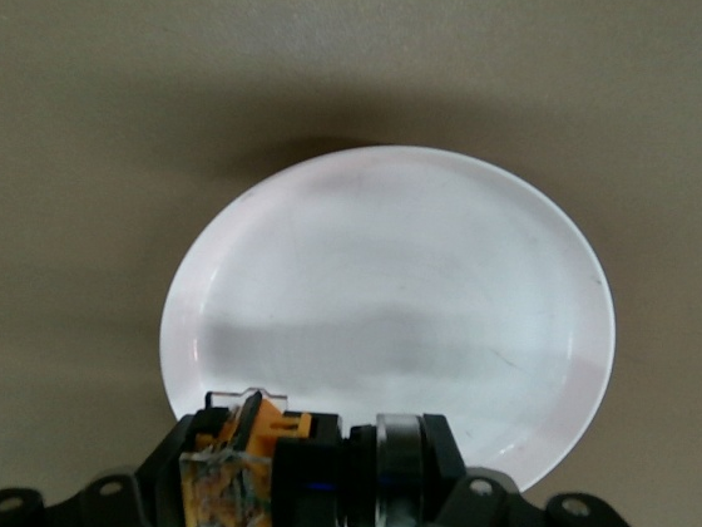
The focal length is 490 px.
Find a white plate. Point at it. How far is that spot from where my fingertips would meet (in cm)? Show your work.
Where the fingertips would meet: pixel (317, 435), depth ≈ 16.4 cm
White plate: pixel (377, 279), depth ≈ 20.3 cm
Ahead = object depth − fingertip depth = 20.3 − 16.4 = 3.9 cm
Right of the fingertips ≈ 2.3 cm
Down from the fingertips ≈ -5.1 cm
Straight-line distance = √(ahead² + right² + down²) = √(3.9² + 2.3² + (-5.1)²) = 6.8 cm
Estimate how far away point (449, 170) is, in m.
0.177
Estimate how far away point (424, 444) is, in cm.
13.6
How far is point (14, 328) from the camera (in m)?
0.213
